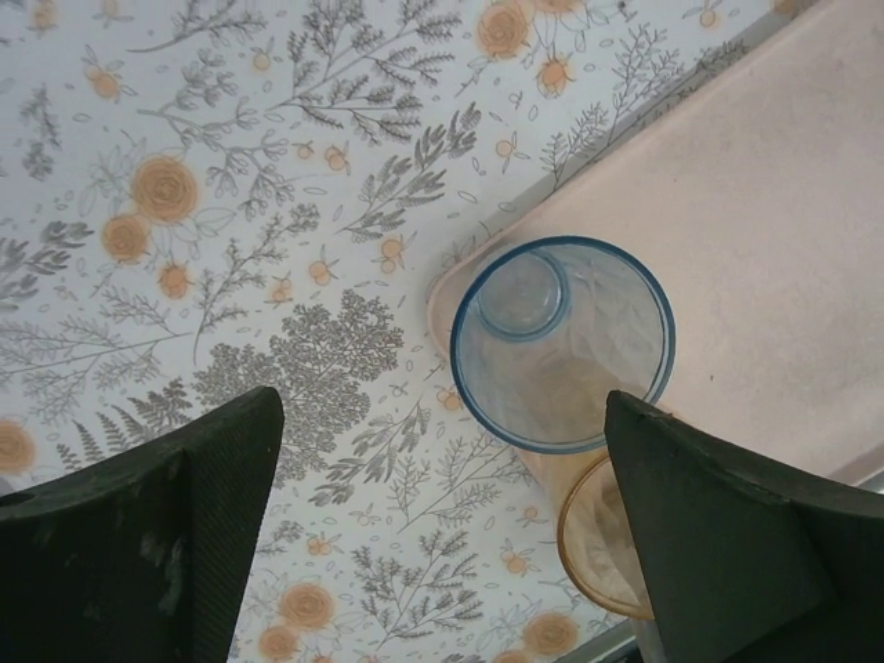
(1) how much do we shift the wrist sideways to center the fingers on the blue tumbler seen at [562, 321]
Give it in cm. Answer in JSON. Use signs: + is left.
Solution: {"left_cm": -7.5}
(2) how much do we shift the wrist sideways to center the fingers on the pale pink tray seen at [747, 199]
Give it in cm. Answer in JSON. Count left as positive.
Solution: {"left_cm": -18.2}
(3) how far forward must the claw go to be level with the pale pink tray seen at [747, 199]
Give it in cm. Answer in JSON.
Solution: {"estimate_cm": 18.7}
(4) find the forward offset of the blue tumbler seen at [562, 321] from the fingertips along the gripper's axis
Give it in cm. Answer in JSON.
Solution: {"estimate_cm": 14.2}
